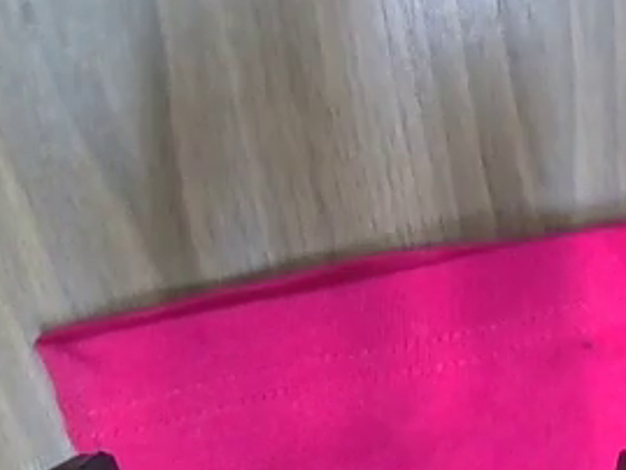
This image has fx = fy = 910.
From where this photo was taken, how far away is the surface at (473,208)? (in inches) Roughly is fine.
7 inches
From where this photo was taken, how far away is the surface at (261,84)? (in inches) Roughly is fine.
7 inches
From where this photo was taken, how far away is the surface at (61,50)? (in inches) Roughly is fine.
7 inches
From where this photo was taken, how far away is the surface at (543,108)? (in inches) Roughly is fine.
7 inches
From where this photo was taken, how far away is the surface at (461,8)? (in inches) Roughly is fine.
7 inches
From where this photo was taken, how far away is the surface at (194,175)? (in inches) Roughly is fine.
7 inches
